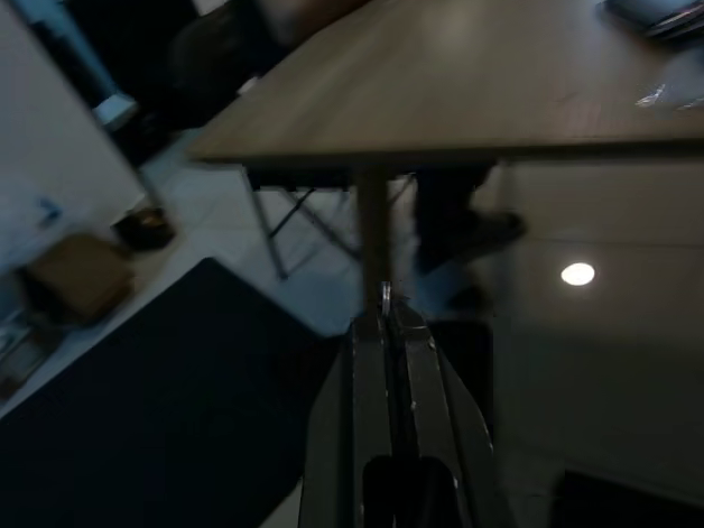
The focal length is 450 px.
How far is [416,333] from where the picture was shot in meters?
0.089

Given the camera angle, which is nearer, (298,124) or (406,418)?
(406,418)

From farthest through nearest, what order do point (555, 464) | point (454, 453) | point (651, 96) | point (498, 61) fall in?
point (555, 464), point (498, 61), point (651, 96), point (454, 453)

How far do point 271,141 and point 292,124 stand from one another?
2.9 centimetres

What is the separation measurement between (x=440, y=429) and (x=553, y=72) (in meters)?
0.329

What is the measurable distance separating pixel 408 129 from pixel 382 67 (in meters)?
0.152

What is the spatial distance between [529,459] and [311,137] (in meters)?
0.749

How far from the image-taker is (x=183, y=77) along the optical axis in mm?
999

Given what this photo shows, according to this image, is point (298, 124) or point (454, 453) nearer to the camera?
point (454, 453)

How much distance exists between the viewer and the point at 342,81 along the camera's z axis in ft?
1.496

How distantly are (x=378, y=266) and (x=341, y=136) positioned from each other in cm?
26.2

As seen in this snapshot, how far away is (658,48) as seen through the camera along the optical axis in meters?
0.303

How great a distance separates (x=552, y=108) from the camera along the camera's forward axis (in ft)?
0.950

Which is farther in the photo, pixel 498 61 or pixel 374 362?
pixel 498 61

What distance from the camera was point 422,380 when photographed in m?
0.079

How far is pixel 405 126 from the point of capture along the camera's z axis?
1.103 ft

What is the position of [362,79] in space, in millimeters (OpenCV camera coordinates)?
(11, -178, 442)

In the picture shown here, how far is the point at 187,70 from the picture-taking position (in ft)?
3.267

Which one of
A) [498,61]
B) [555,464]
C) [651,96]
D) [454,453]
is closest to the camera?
[454,453]

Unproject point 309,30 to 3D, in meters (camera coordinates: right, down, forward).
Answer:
(-0.057, -0.318, 0.627)

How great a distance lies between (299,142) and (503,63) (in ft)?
0.572

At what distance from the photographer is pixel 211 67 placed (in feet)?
3.387

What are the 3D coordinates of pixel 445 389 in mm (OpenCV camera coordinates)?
(16, 22, 78)
